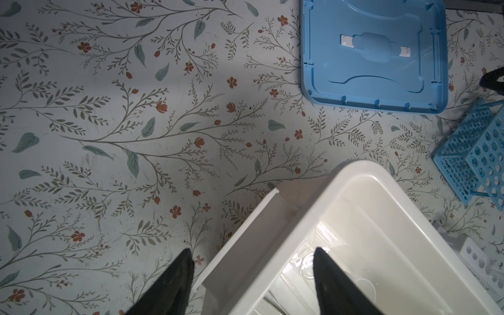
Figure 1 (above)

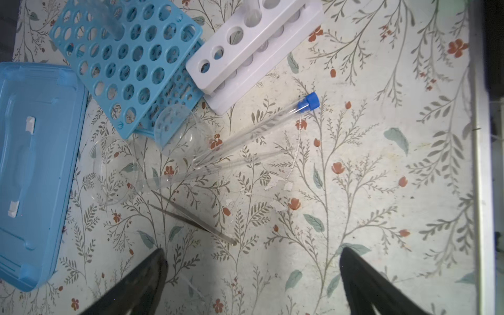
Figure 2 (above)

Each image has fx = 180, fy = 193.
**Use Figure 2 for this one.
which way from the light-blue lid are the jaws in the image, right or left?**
right

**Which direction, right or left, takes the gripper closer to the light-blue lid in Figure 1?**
right

